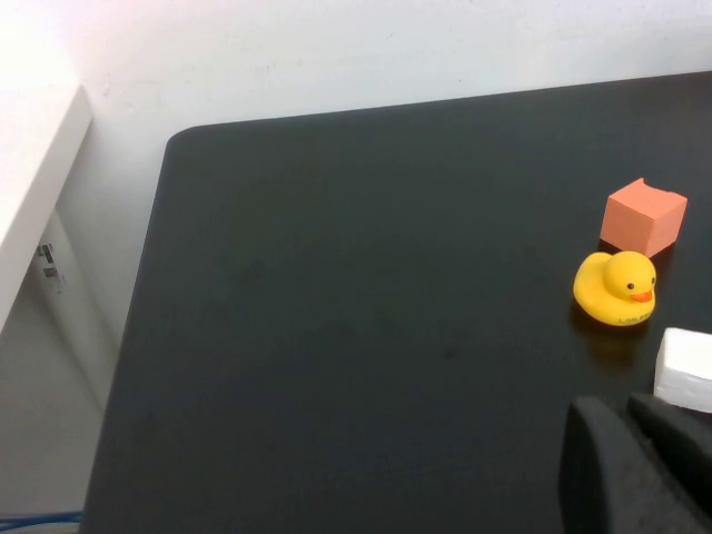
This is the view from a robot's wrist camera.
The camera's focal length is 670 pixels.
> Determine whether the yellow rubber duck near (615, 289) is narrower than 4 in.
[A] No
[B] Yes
B
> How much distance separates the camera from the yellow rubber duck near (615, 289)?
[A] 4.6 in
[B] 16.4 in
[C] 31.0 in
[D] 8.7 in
B
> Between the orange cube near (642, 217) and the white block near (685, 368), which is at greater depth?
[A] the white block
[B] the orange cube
B
